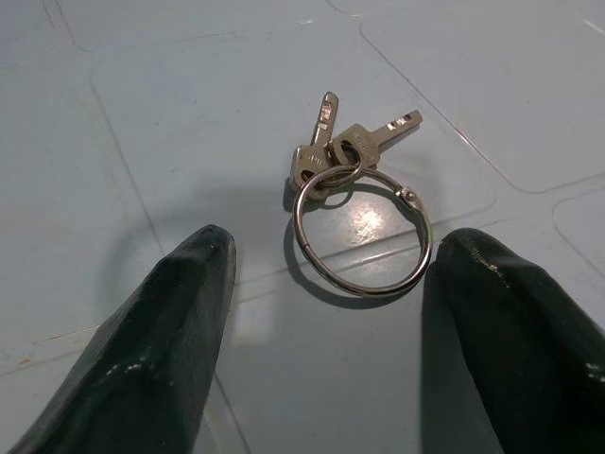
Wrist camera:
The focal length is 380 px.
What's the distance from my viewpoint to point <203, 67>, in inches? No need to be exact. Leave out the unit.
6
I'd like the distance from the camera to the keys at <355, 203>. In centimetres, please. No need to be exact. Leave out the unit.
12
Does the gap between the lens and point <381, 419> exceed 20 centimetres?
No
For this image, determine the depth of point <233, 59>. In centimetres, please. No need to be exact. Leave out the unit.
15
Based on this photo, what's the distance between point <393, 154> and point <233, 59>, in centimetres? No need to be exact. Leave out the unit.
8
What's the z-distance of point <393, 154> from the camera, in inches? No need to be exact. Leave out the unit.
5
